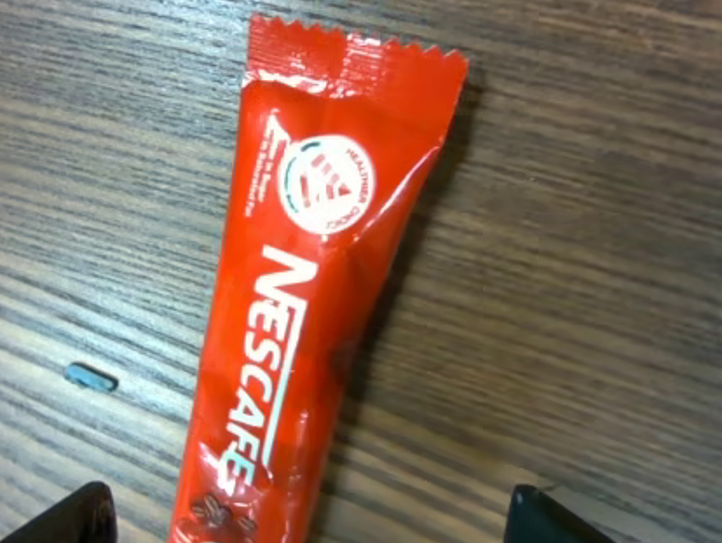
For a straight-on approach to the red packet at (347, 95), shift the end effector 0.006 meters to the right and 0.064 meters up.
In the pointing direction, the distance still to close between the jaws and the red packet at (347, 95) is 0.018 meters.
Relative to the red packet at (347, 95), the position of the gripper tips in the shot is lower.
